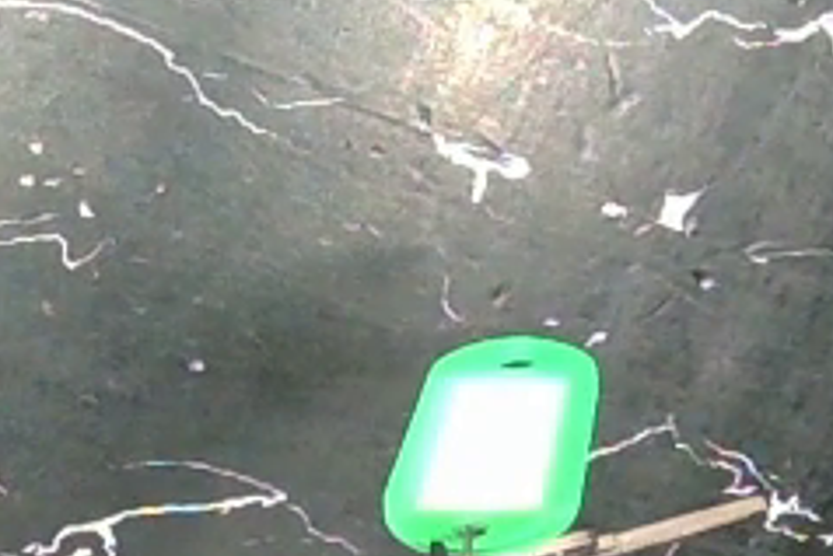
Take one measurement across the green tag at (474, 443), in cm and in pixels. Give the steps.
True size: about 2.1 cm
Endpoints: (406, 433), (585, 461)
Size in pixels = sqrt((585 - 406)^2 + (461 - 433)^2) = 181 px
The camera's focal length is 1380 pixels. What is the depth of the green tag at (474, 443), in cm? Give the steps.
Depth = focal length * true size / size in pixels = 1380 * 2.1 / 181 = 16.0 cm
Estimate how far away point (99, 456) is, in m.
0.217
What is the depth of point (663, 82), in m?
0.218
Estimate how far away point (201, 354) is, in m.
0.215
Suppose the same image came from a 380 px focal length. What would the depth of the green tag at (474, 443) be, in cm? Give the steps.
Depth = focal length * true size / size in pixels = 380 * 2.1 / 181 = 4.4 cm
